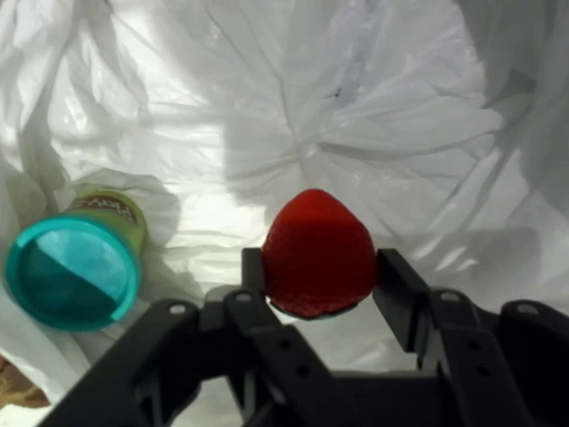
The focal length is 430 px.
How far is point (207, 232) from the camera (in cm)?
22.1
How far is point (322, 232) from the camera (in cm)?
15.7
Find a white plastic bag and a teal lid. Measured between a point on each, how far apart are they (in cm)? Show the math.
White plastic bag: at (428, 105), depth ≈ 19.0 cm
Teal lid: at (72, 265), depth ≈ 17.2 cm
Difference in the image plane ≈ 16.3 cm
Depth difference = 19.0 - 17.2 = 1.8 cm
Total distance = √(difference in the image plane² + depth difference²) = √(16.3² + 1.8²) = 16.4 cm
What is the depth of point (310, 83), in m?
0.186
